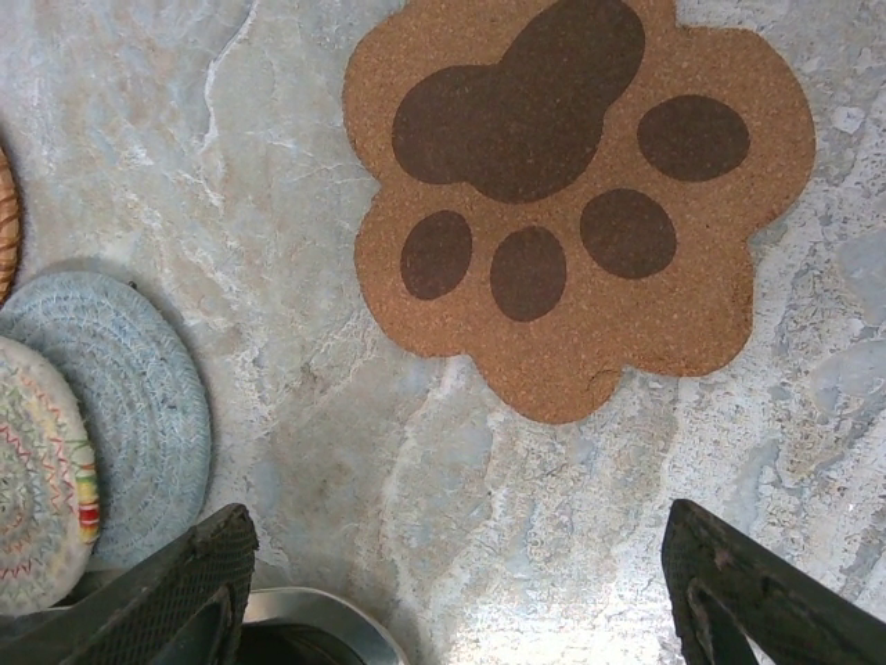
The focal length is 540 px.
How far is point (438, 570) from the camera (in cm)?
16.5
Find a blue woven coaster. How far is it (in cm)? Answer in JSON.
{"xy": [126, 402], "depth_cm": 19.1}
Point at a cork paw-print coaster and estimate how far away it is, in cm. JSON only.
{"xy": [582, 208], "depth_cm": 13.7}
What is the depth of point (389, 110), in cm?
15.0
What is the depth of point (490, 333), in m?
0.15
